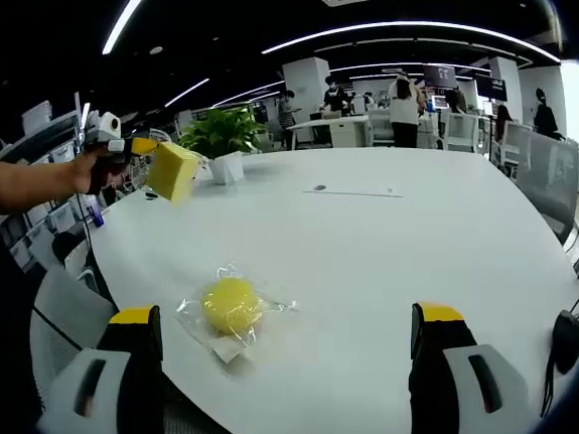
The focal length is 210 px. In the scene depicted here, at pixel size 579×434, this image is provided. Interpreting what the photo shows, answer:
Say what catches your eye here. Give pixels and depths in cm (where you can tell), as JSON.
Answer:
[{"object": "white table", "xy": [446, 249], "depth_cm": 29.5}, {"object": "yellow block", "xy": [172, 171], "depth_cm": 30.2}, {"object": "clear bag", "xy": [232, 306]}]

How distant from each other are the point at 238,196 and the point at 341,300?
1.796ft

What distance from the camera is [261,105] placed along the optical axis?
5312 millimetres

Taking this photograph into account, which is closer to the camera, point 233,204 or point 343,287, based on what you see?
point 343,287

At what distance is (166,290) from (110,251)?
439 millimetres

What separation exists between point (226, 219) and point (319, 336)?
430mm

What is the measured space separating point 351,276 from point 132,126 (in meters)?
6.93

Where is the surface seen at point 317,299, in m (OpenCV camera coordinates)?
(0.040, 0.116, 0.281)

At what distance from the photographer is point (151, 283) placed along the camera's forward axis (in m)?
0.37

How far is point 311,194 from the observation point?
2.000ft

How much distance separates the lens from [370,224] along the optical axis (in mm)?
417

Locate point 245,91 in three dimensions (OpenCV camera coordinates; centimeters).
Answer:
(-129.9, -372.3, 539.9)

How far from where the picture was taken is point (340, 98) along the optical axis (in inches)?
144.57

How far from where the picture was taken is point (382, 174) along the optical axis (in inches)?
25.61

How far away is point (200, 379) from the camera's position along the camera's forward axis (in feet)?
0.61

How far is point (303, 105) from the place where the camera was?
5170mm

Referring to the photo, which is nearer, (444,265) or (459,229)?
(444,265)

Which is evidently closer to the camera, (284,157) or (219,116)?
(219,116)
